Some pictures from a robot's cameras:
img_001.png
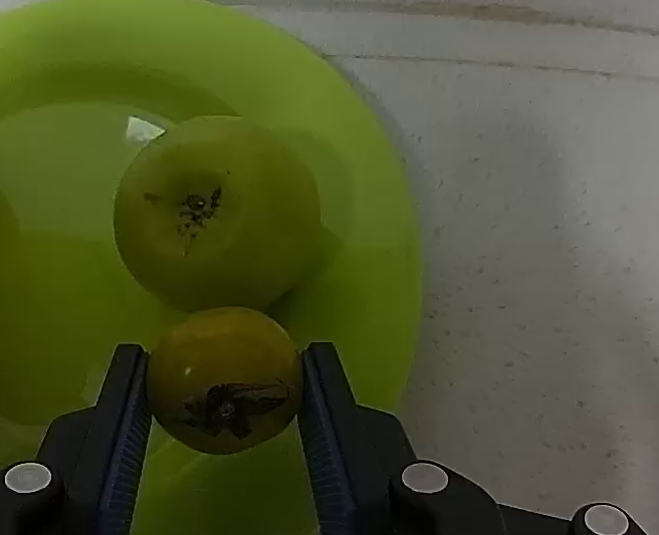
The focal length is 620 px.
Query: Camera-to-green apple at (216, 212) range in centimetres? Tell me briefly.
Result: Around 13.3 cm.
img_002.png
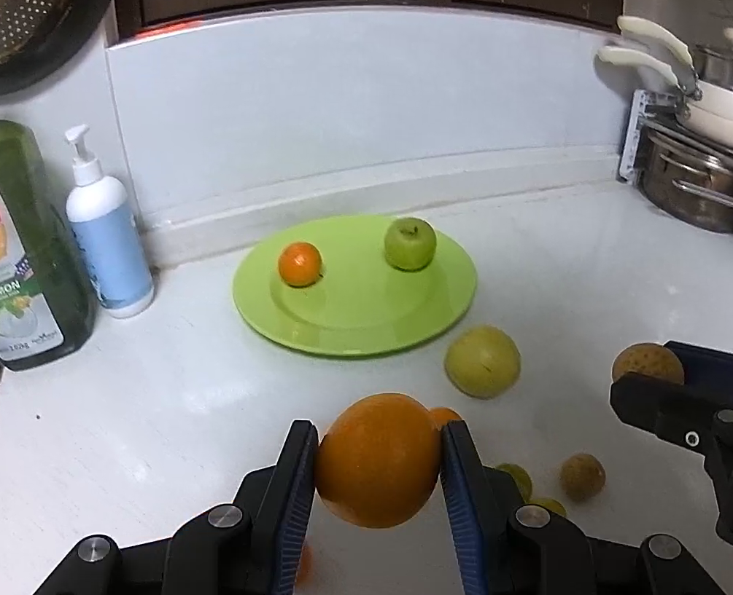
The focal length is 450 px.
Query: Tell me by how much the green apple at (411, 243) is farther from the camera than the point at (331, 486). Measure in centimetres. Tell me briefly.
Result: 30.3 cm more distance.
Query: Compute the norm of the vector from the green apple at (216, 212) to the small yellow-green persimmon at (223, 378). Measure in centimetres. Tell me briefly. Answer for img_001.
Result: About 4.1 cm apart.
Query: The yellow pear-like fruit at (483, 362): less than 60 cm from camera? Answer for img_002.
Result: Yep.
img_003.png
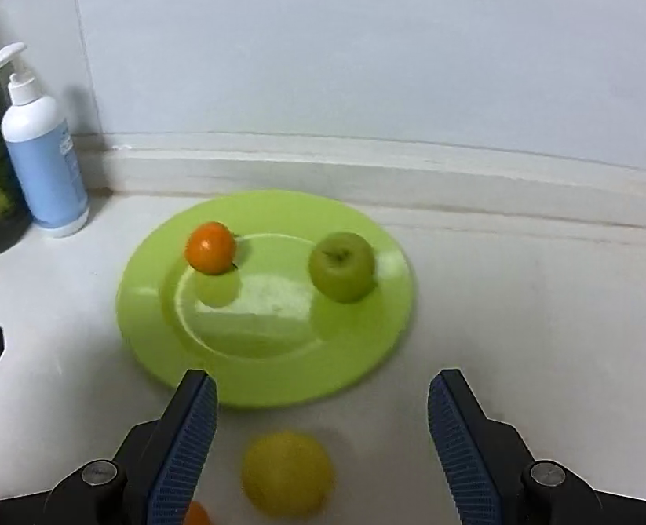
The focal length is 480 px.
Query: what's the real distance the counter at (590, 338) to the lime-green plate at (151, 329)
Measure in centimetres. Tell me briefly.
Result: Roughly 33.4 cm.
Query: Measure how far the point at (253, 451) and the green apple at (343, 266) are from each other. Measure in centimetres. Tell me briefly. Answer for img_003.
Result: roughly 14.5 cm
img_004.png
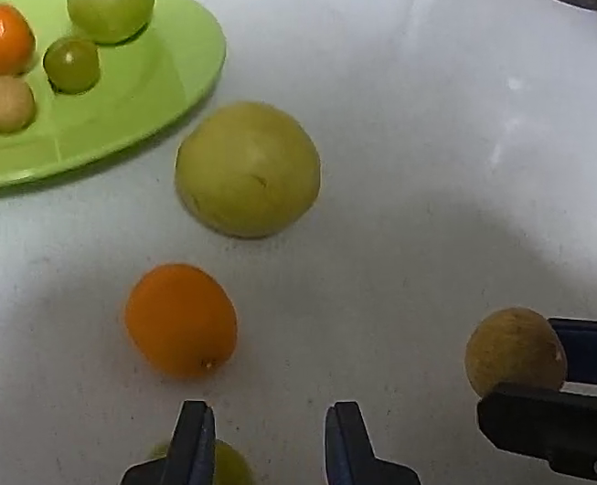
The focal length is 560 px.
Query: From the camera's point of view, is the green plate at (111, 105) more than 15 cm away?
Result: Yep.
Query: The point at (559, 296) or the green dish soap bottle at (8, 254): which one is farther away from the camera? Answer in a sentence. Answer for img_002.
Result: The farther one is the point at (559, 296).
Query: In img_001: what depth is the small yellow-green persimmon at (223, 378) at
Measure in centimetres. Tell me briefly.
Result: Roughly 10.9 cm from the viewpoint.
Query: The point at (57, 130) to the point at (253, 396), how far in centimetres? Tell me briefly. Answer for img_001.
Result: 13.6 cm
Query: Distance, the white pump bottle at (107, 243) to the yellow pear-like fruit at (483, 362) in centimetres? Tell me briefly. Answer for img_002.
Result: ~32.3 cm
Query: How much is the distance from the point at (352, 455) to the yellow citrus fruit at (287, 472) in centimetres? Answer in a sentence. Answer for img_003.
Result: It's about 6.4 cm.
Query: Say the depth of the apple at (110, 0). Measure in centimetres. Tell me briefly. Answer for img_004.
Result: Depth: 26.5 cm.
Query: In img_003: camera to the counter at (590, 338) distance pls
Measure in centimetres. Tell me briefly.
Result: 34.0 cm.
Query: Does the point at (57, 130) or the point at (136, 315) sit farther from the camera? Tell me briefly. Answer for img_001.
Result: the point at (57, 130)
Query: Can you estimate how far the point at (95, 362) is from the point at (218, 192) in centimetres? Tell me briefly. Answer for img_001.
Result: About 6.4 cm, straight-line.
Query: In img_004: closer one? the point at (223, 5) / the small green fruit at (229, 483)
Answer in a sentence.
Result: The small green fruit at (229, 483) sits closer.
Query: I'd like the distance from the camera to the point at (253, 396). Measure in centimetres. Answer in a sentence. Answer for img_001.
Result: I'd estimate 11.0 cm.
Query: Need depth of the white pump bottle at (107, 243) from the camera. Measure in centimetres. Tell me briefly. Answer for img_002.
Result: About 34.6 cm.
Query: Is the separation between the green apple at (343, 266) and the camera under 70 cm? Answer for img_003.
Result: Yep.
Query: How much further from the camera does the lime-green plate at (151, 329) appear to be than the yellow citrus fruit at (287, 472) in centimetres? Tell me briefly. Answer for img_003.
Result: Around 10.1 cm, I think.
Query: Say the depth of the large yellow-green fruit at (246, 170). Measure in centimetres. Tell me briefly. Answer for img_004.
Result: About 18.4 cm from the camera.
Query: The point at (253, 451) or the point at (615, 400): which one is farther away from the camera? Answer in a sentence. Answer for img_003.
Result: That would be the point at (615, 400).
